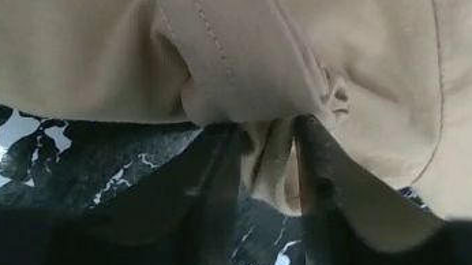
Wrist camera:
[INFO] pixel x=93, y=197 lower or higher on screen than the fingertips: lower
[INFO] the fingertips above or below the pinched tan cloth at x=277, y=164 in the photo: above
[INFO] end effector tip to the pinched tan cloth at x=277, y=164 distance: 0.010 m
